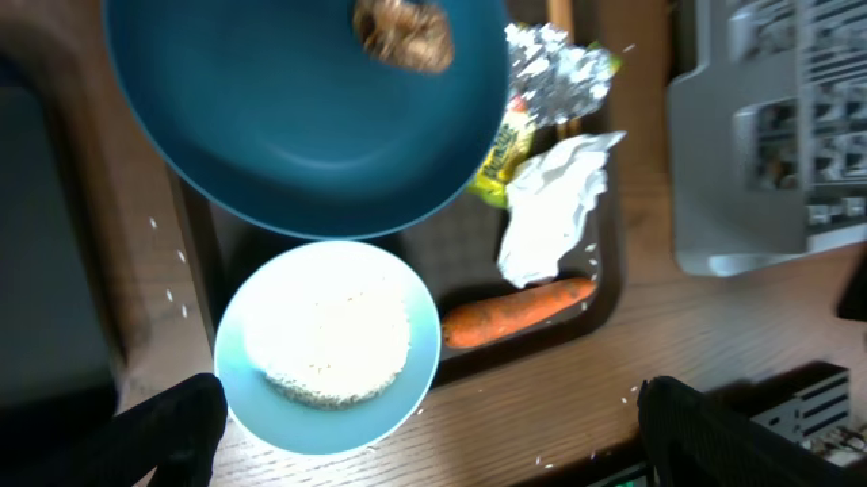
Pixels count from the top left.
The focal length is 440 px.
**i wonder if the bowl @ (305, 430) is wider than 9 cm
Format: JSON**
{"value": true}

**Which of the bowl @ (305, 430) and the white napkin is the camera farther from? Format: JSON**
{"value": "white napkin"}

